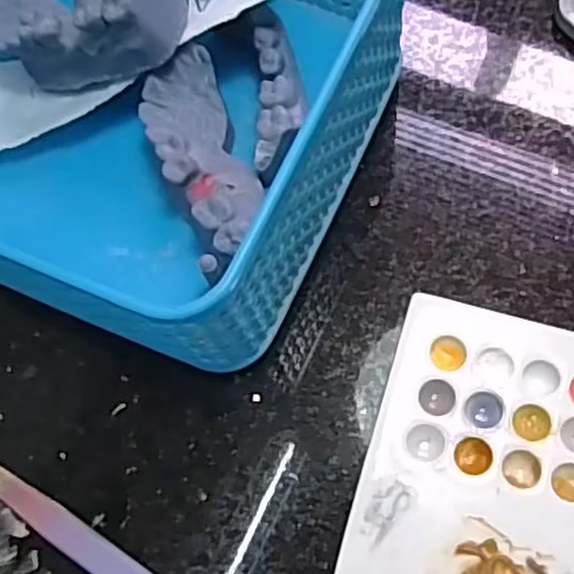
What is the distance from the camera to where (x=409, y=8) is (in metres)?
0.25

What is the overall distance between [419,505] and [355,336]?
0.182 feet

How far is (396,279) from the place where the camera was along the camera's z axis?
22.0cm

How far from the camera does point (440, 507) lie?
0.607 feet

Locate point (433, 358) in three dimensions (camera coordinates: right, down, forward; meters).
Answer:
(0.043, 0.021, 0.200)

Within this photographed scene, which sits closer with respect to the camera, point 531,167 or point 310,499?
point 310,499

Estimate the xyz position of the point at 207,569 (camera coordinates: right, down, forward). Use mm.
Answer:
(-22, 81, 198)

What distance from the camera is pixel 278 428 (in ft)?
0.69

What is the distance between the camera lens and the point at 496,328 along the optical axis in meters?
0.20

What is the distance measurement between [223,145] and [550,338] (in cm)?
11.4

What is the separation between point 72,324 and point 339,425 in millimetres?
88

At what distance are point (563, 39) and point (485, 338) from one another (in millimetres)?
114

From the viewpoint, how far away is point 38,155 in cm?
23.9

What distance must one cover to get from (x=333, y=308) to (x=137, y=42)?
0.09 m

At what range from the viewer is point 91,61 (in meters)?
0.22

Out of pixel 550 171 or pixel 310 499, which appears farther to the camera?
pixel 550 171

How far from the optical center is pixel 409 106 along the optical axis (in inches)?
9.40

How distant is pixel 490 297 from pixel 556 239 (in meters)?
0.03

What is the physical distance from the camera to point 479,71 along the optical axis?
0.24 m

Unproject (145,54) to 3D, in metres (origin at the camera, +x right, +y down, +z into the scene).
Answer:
(-0.038, -0.064, 0.207)
